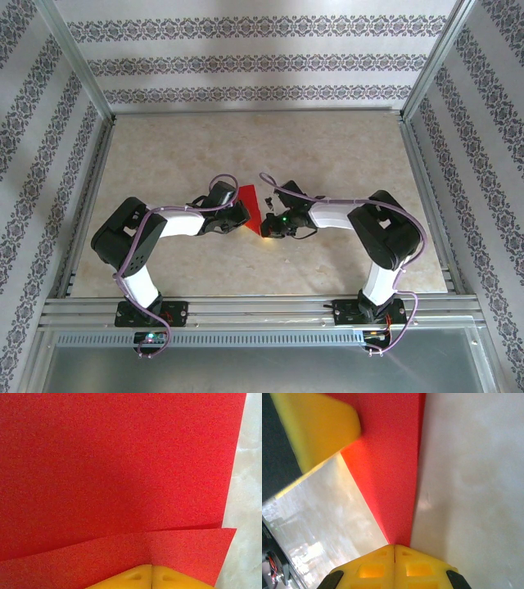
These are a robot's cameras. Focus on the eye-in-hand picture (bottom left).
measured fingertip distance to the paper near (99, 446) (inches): 2.2
